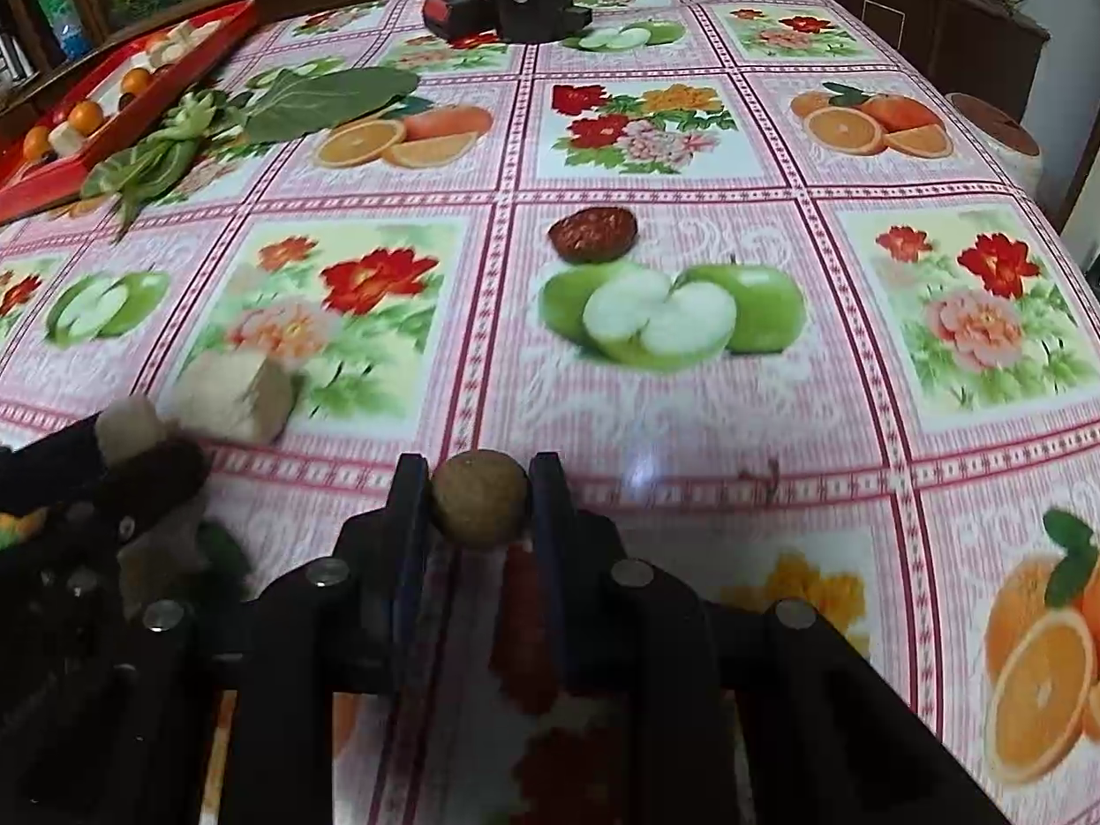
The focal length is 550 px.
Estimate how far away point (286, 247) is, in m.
0.212
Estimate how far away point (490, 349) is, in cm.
16.3
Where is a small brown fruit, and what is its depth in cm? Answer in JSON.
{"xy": [478, 495], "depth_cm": 10.3}
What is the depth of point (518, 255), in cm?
18.9
